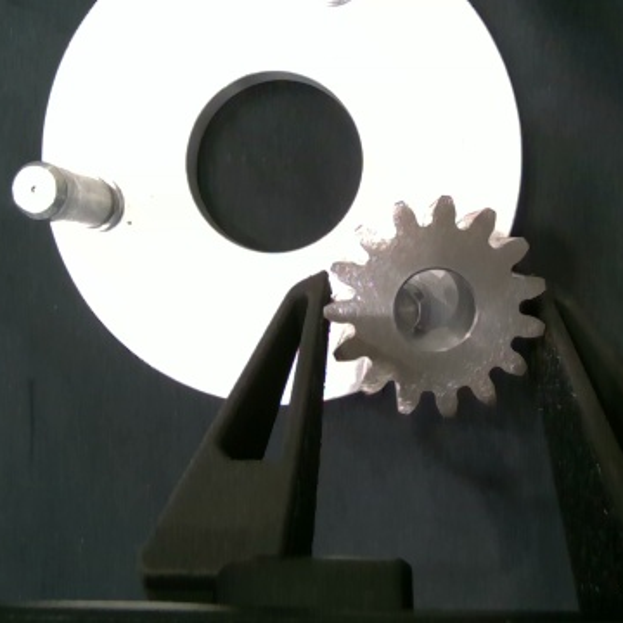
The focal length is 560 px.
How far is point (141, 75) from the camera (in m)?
0.16
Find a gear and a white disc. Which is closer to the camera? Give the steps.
Gear: pixel (435, 317), depth ~ 10.8 cm
White disc: pixel (184, 291), depth ~ 15.9 cm
Depths: 10.8 < 15.9
Answer: gear
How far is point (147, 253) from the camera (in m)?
0.16
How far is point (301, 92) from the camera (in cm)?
16.0
